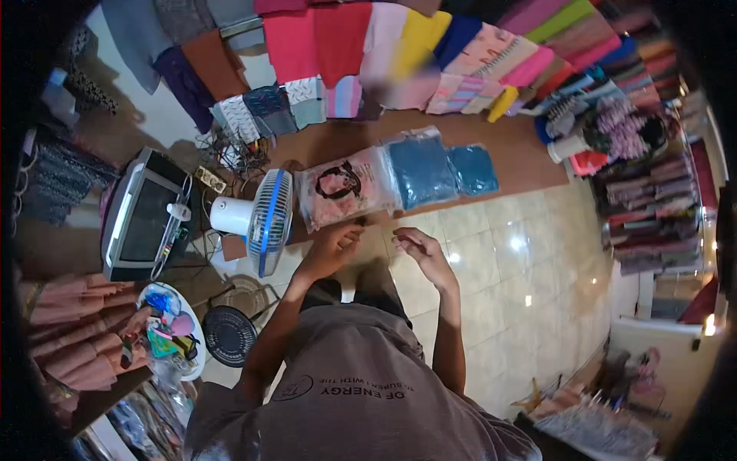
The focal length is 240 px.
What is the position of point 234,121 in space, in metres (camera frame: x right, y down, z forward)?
(-0.537, -0.455, 0.710)

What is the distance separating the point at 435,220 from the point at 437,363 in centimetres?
116.9

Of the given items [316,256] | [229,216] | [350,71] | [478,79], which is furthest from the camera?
[478,79]

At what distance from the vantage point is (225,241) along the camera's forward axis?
92.3 cm

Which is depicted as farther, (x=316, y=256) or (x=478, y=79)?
(x=478, y=79)

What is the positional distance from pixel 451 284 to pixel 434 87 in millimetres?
877

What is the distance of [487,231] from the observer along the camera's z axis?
1.558m

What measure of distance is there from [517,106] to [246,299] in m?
1.994

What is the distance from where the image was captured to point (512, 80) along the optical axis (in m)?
0.795

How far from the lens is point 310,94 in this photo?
0.739 m

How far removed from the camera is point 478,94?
941 millimetres

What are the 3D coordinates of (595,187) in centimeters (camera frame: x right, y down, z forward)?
(279.7, -66.2, 192.2)

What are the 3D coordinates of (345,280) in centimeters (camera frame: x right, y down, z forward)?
(-21.6, 31.2, 179.1)

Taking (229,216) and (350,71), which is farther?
(350,71)

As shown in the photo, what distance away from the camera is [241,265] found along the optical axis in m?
1.205

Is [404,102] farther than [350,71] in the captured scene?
Yes

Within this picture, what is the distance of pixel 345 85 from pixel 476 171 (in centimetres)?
76.2

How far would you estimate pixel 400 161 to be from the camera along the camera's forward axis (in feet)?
3.301

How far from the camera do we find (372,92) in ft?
2.730

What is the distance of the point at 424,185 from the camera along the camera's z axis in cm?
100.9

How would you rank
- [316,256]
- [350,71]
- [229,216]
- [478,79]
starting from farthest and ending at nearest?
1. [478,79]
2. [350,71]
3. [229,216]
4. [316,256]

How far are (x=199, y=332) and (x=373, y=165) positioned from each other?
3.414 feet

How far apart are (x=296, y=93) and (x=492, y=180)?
3.469 feet
